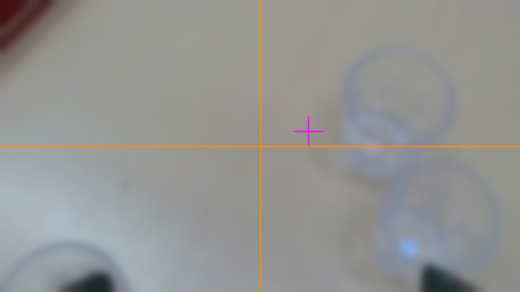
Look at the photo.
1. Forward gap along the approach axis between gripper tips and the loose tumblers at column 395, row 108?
21.4 cm
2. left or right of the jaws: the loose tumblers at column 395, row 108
right
